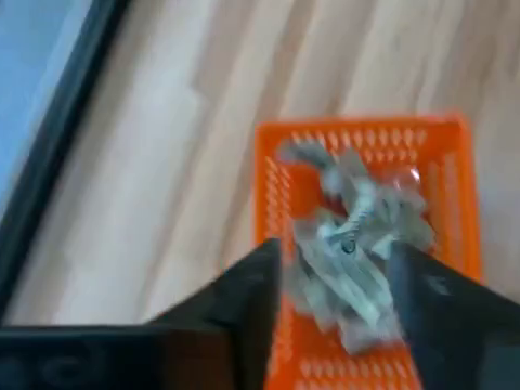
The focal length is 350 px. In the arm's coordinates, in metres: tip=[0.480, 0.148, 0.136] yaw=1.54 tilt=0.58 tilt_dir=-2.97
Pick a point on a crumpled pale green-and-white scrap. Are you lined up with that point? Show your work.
Crumpled pale green-and-white scrap: at (338, 293)
Going straight down, the gripper lands at: (348, 267)
Gap right in the image ≈ -0.007 m
Gap up in the image ≈ -0.014 m
Image right, in the arm's axes = (cos(yaw), sin(yaw)) = (cos(1.54), sin(1.54)) = (0.031, 1.000)
Image up, in the arm's axes = (-sin(yaw), cos(yaw)) = (-1.000, 0.031)
Move = gap right × image right + gap up × image up = -0.007 × (0.031, 1.000) + (-0.014) × (-1.000, 0.031) = (0.014, -0.007) m
Goal = tip + move = (0.480, 0.148) + (0.014, -0.007) = (0.494, 0.141) m
Distance to move = √(0.014² + (-0.007)²) = 0.016 m
Lined up (within 0.02 m)? 0.016 < 0.02, so yes
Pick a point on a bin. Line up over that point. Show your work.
Bin: at (269, 185)
Going straight down, the gripper lands at: (348, 267)
Gap right in the image ≈ -0.043 m
Gap up in the image ≈ 0.045 m
Image right, in the arm's axes = (cos(yaw), sin(yaw)) = (cos(1.54), sin(1.54)) = (0.031, 1.000)
Image up, in the arm's axes = (-sin(yaw), cos(yaw)) = (-1.000, 0.031)
Move = gap right × image right + gap up × image up = -0.043 × (0.031, 1.000) + 0.045 × (-1.000, 0.031) = (-0.046, -0.042) m
Goal = tip + move = (0.480, 0.148) + (-0.046, -0.042) = (0.434, 0.106) m
Distance to move = √((-0.046)² + (-0.042)²) = 0.062 m
Lined up to begin with (within 0.02 m)? 0.062 ≥ 0.02, so no
